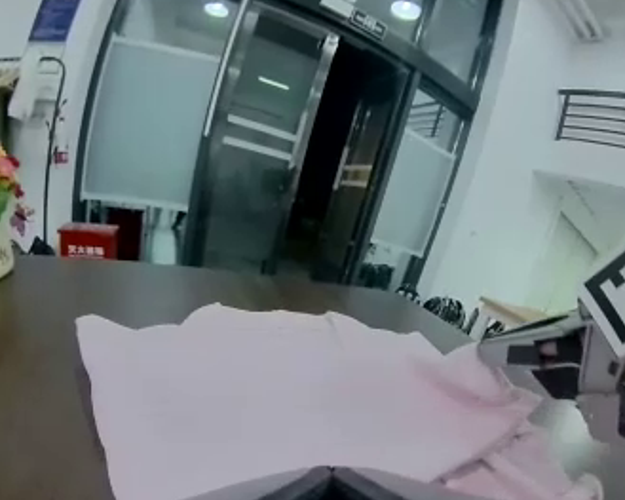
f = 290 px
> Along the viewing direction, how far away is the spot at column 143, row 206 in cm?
226 centimeters
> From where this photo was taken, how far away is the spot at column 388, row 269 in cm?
341 centimeters
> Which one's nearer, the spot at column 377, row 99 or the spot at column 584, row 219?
the spot at column 377, row 99
